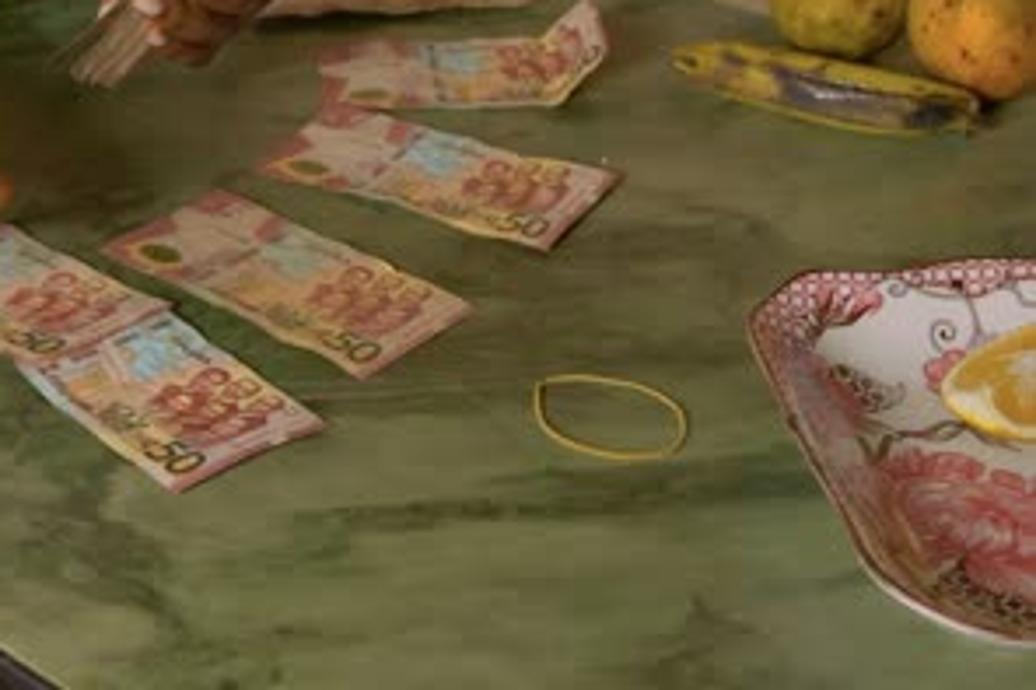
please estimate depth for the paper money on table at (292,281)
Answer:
137 cm
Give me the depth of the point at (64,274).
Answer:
138 cm
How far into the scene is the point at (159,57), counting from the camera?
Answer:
157 cm
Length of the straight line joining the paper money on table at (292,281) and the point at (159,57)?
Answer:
24 cm
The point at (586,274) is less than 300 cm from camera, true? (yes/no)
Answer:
yes
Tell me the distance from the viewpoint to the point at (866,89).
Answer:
150 cm
